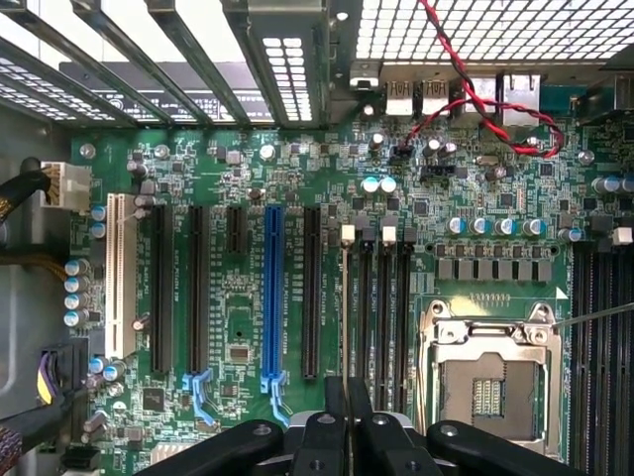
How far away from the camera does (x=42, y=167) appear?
0.630 feet

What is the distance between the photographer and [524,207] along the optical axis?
0.687 ft

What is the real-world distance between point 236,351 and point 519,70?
0.653ft

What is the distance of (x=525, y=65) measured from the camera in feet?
0.572

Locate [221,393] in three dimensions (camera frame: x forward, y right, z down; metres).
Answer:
(0.214, -0.052, 0.083)

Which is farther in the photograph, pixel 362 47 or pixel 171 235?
pixel 171 235

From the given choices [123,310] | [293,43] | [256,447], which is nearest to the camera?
[256,447]

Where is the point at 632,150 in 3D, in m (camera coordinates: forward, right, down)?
(0.208, 0.170, -0.050)

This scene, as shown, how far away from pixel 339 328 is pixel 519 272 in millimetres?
100

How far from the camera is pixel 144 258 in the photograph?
215 mm

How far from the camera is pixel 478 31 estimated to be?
148mm

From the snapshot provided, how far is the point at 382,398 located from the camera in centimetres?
21.0

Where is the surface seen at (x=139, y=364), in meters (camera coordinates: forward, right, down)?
(0.216, -0.099, 0.068)

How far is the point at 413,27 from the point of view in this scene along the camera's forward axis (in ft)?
0.481

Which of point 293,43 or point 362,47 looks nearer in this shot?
point 293,43

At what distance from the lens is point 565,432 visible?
0.208 m

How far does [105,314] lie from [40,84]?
0.121 m

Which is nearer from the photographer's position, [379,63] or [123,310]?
[379,63]

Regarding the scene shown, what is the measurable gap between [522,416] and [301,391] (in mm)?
120

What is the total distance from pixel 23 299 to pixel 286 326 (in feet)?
0.438

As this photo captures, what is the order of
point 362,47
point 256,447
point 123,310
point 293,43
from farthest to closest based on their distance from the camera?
point 123,310 > point 362,47 > point 293,43 > point 256,447

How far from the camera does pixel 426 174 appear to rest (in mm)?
204

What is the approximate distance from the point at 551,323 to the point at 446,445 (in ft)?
0.476
